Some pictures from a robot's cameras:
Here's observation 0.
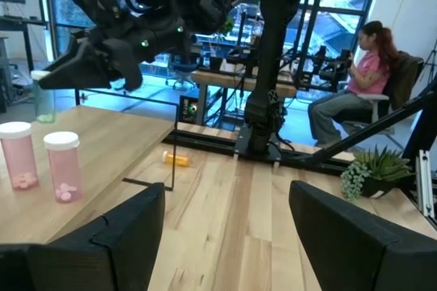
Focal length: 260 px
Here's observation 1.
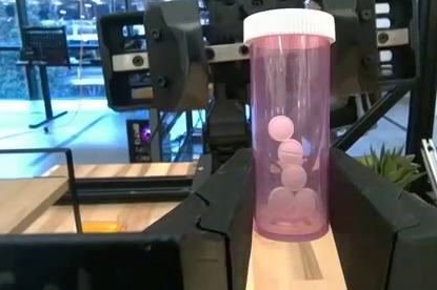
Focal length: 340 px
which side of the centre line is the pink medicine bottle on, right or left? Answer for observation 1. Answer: right
